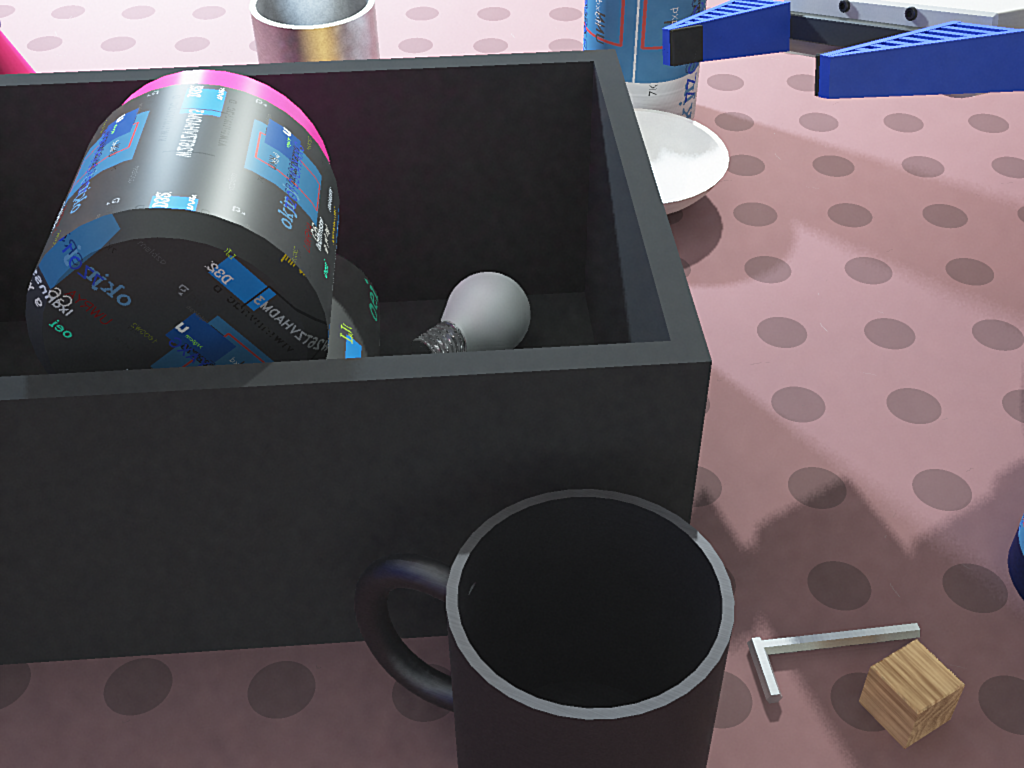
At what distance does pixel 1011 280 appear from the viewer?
56.1 centimetres

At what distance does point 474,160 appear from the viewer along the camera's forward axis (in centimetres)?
50.1

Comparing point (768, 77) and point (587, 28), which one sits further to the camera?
point (768, 77)

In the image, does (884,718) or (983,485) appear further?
(983,485)

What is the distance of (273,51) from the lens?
0.62 meters

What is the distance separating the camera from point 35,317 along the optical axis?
0.34m

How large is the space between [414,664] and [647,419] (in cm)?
10.5

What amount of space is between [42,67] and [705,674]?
630 mm

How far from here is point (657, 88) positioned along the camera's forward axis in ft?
2.09

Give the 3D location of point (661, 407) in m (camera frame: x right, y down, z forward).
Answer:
(0.044, 0.007, 0.344)

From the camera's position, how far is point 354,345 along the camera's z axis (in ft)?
1.44

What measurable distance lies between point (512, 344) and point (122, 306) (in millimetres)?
199

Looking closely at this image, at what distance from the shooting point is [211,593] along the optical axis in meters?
0.38

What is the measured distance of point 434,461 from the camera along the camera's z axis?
35.2cm

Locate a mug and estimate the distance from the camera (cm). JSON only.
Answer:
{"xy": [568, 634], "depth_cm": 37.2}

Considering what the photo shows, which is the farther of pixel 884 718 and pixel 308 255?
pixel 884 718

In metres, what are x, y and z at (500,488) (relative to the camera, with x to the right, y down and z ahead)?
(-0.004, 0.032, 0.361)

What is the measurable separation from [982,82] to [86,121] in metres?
0.34

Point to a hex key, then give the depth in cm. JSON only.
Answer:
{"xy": [817, 643], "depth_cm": 40.0}
